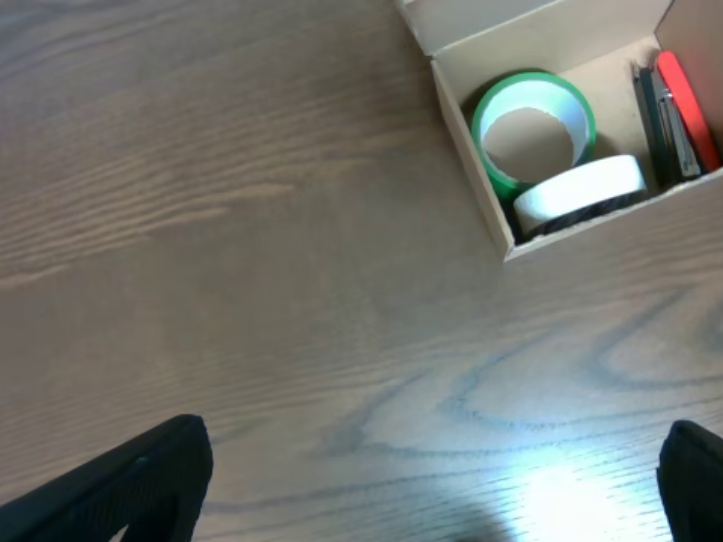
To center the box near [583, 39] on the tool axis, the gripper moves 4.6 inches to the right and 2.7 inches up.
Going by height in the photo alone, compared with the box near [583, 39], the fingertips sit lower.
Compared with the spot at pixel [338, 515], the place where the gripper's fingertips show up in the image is higher.
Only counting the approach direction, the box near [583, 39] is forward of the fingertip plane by 13.3 inches.
